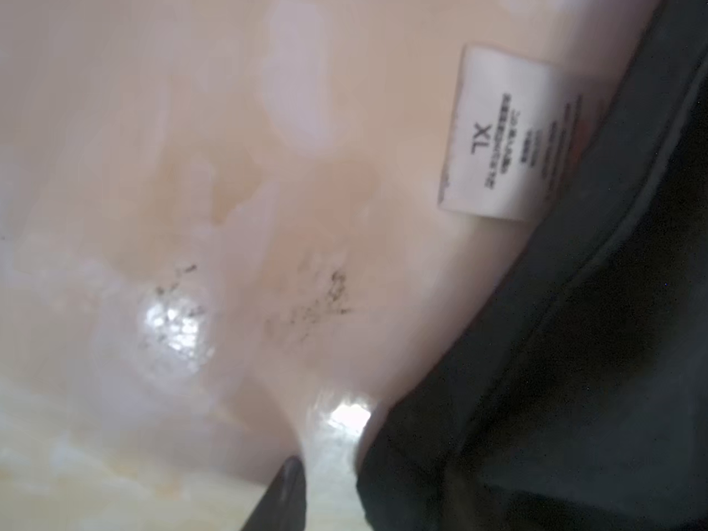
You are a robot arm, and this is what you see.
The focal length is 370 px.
Query: Which object lies further away from the lens, the spot at pixel 347,515 or the white XL label seen at 504,134? Reply in plain English.
Result: Of the pair the spot at pixel 347,515 and the white XL label seen at 504,134, the one farther out is the spot at pixel 347,515.
Query: What distance is there between the white XL label seen at 504,134 and the spot at pixel 454,501? Reply in plain English.
Result: The spot at pixel 454,501 lies at a distance from the white XL label seen at 504,134 of about 7.4 centimetres.
Query: what's the real distance the spot at pixel 294,329 to the spot at pixel 283,14
Reply in plain English.
Result: A straight line from the spot at pixel 294,329 to the spot at pixel 283,14 would be 5.8 centimetres long.
Query: Using depth, how far is the spot at pixel 381,52 from the spot at pixel 643,121? Reply in plain English.
Result: Going straight from the spot at pixel 381,52 to the spot at pixel 643,121 covers 5.5 centimetres.
Query: The spot at pixel 14,445 and the spot at pixel 347,515: distance? Reply in plain English.
Result: The direct distance between the spot at pixel 14,445 and the spot at pixel 347,515 works out to 7.9 centimetres.
Query: If I'm looking through this camera, how far away is the spot at pixel 381,52? Reply in plain English.
Result: In this image, the depth of the spot at pixel 381,52 is roughly 7.1 centimetres.
Query: How far does the camera sit from the spot at pixel 294,329? Reply in plain English.
Result: The z-distance from the camera to the spot at pixel 294,329 is 8.5 centimetres.
Query: Work out how far the spot at pixel 643,121 is from the camera's viewpoint. Reply in plain English.
Result: The distance between the camera and the spot at pixel 643,121 comes out to 7.3 centimetres.
